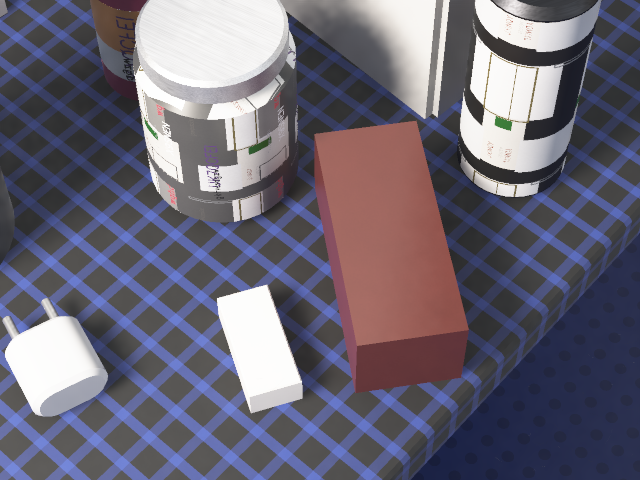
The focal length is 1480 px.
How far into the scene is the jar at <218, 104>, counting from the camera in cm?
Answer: 63.9 cm
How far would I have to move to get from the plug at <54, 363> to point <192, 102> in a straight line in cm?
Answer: 12.8 cm
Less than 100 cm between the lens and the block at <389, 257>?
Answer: yes
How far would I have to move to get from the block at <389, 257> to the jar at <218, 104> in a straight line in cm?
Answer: 10.0 cm
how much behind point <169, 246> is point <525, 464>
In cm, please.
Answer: 74.9 cm
